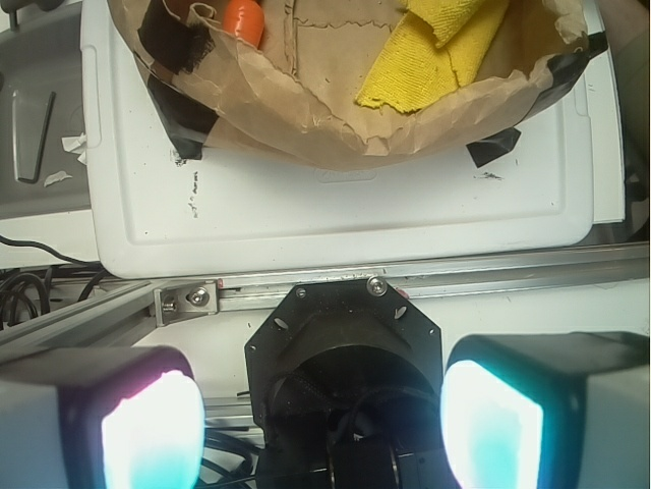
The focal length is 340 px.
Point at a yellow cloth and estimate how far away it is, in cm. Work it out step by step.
Pixel: (412, 73)
Edges: (394, 31), (475, 74)
Apparent size = sqrt((475 - 394)^2 + (74 - 31)^2) = 92 px
Physical size: about 6.6 cm
Depth = focal length * physical size / apparent size = 340 * 6.6 / 92 = 24.4 cm
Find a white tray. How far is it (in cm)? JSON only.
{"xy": [225, 213], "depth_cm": 25.8}
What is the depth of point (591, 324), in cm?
25.5
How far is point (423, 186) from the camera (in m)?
0.25
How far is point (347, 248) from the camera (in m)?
0.25
